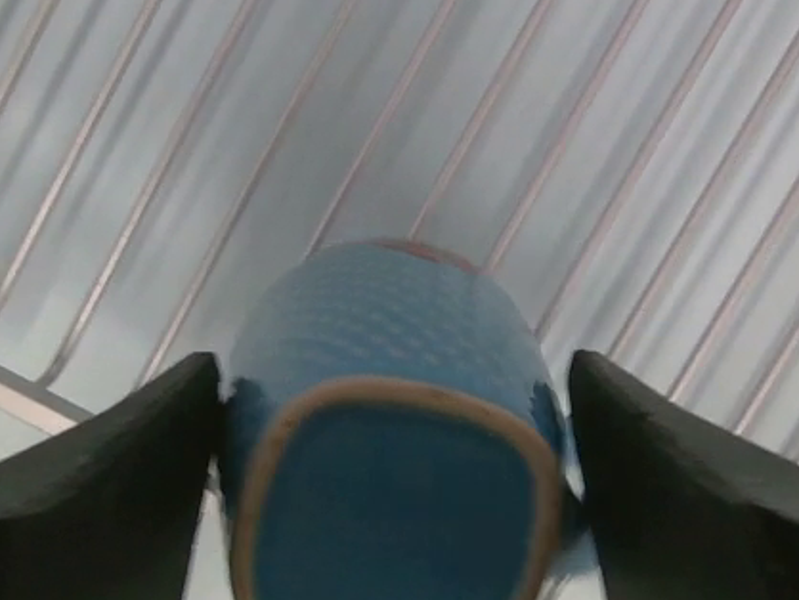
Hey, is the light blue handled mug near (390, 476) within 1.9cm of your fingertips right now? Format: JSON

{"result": false}

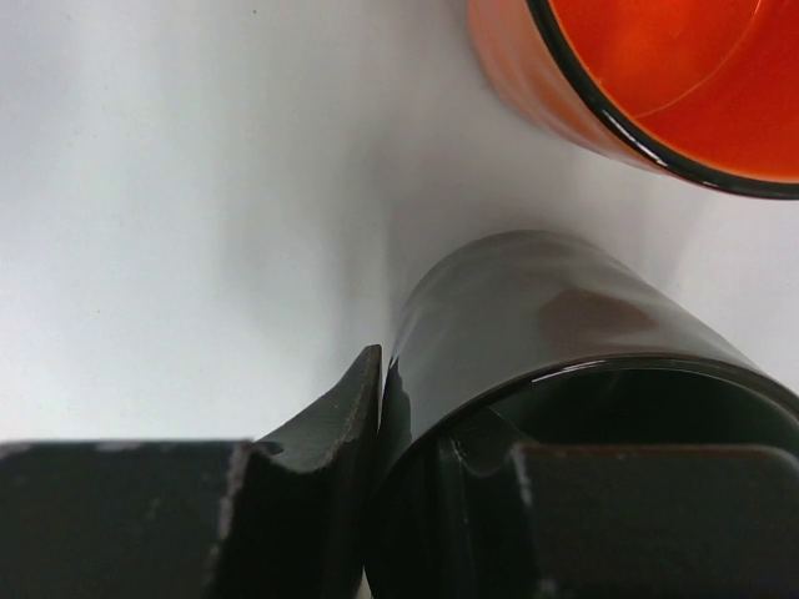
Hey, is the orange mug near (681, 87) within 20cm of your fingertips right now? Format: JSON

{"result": true}

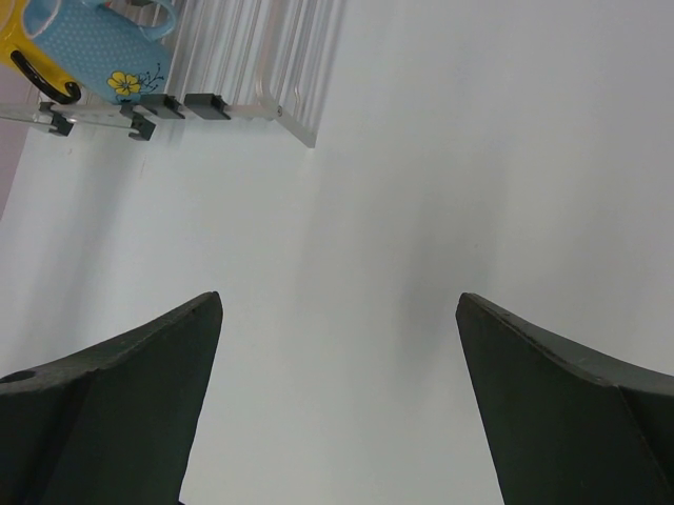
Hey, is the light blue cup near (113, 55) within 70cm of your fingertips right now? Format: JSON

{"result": true}

